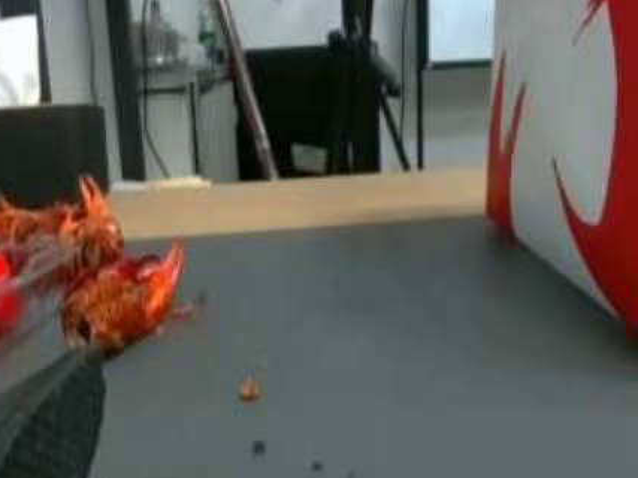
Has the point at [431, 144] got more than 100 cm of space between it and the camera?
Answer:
yes
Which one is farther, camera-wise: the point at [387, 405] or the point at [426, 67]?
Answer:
Looks like the point at [426, 67].
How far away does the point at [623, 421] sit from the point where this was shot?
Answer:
Estimated at 25.5 cm.
